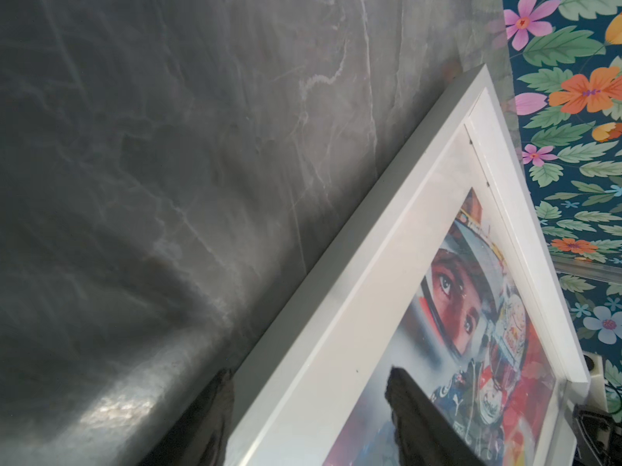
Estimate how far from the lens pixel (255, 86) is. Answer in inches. Along the camera's viewing axis, pixel (255, 86) is 4.3 inches out.
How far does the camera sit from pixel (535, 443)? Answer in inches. Looking through the camera, pixel (535, 443) is about 13.2 inches away.
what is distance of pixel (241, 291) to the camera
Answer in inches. The scene depth at pixel (241, 291) is 4.7 inches.
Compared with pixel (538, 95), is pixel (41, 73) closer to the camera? yes
